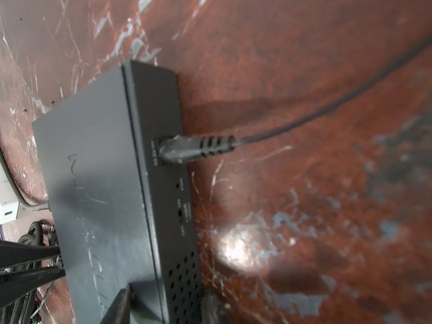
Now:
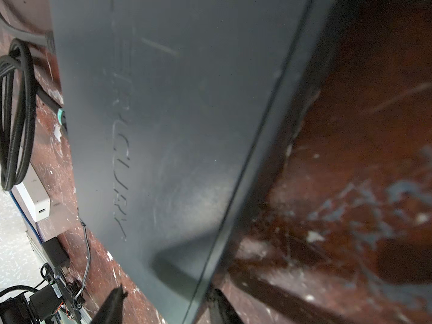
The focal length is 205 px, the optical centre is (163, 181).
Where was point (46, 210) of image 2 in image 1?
[13, 212]
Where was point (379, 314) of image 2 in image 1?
[272, 319]
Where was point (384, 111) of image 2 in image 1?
[268, 161]
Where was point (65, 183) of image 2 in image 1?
[35, 188]
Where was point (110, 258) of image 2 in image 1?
hidden
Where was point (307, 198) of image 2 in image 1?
[225, 220]
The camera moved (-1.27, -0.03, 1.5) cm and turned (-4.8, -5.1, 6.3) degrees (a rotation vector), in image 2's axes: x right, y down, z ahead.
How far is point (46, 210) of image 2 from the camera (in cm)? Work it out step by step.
Match in image 1: (13, 212)
Lens distortion: small
Without the rotation = (13, 212) rotated by (4.8, 5.1, -6.3) degrees = (44, 208)
Disparity in x = 44 - 46 = -2 px, too small to triangulate
Depth by eye ≈ 32.5 cm
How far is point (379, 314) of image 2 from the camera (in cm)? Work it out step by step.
Match in image 1: (272, 319)
Lens distortion: small, but non-square pixels can throw off triangulation
Depth by eye ≈ 6.1 cm
